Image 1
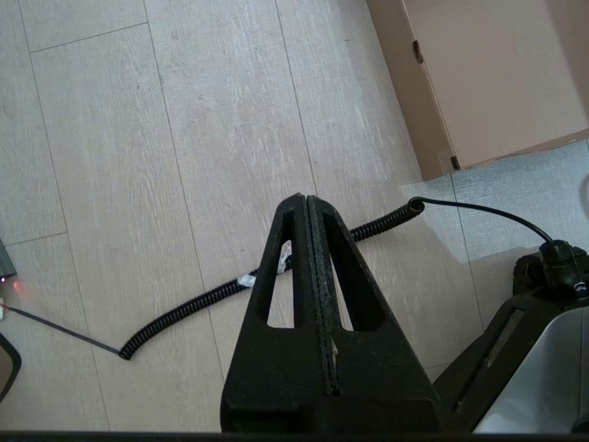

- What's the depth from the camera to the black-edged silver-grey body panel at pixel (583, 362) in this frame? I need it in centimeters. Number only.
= 36.6
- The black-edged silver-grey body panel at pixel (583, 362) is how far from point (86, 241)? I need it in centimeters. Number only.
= 65.9
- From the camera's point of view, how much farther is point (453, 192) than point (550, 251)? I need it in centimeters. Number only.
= 22.0
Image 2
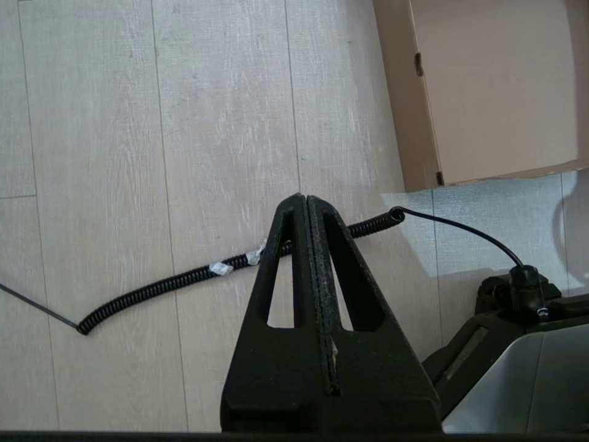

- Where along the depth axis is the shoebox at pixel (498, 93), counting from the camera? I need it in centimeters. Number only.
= 63.8
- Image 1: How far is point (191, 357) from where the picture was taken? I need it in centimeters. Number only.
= 62.9
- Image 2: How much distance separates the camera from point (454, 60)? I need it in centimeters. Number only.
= 63.3
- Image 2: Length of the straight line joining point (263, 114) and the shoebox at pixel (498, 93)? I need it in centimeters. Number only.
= 36.6
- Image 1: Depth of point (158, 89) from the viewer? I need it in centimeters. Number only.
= 63.2
